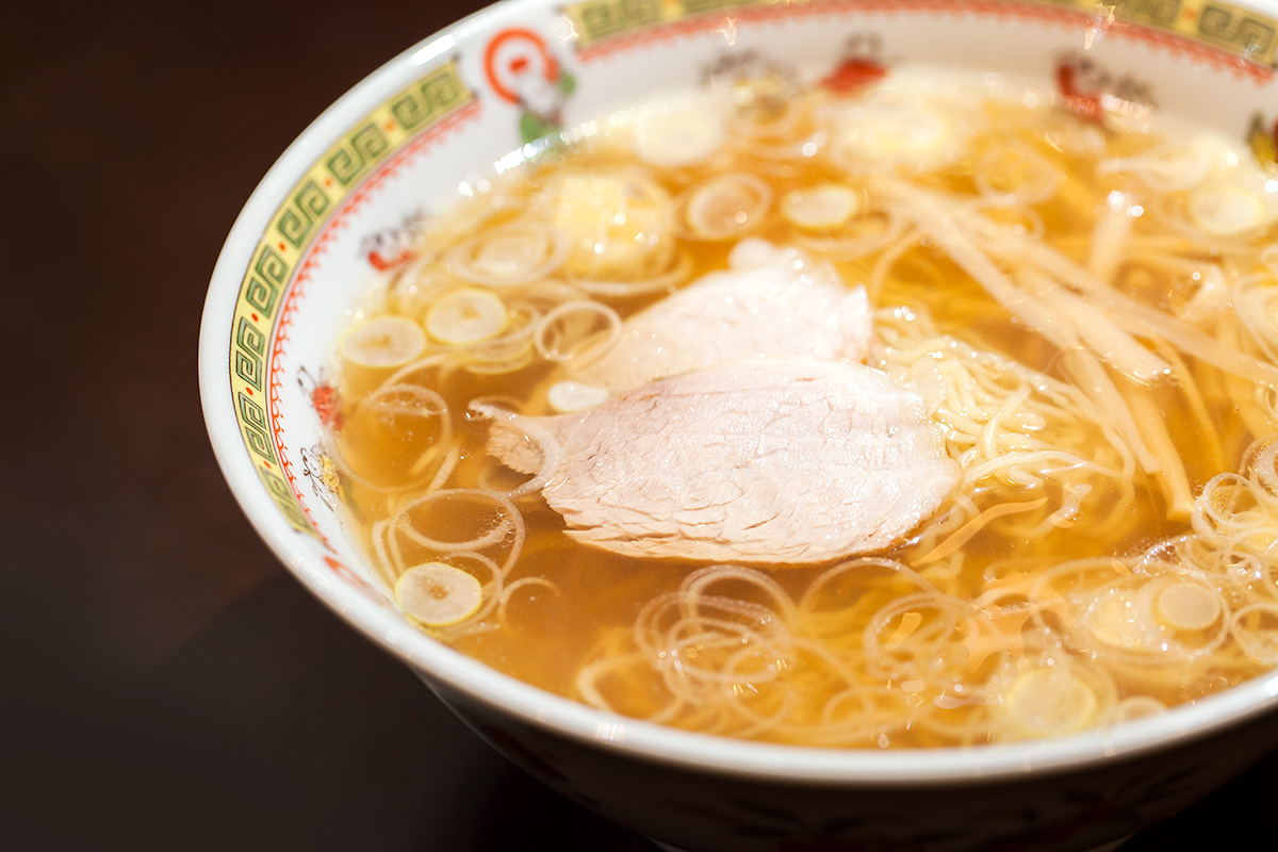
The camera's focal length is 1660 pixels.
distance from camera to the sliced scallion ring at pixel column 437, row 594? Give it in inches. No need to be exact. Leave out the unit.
10
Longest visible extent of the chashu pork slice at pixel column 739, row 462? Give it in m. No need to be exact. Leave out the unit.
0.07
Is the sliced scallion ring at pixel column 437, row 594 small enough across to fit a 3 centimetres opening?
yes
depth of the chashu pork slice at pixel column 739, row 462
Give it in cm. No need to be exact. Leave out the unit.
26
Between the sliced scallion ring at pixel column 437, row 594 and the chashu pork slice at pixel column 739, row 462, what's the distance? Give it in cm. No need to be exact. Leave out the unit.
5
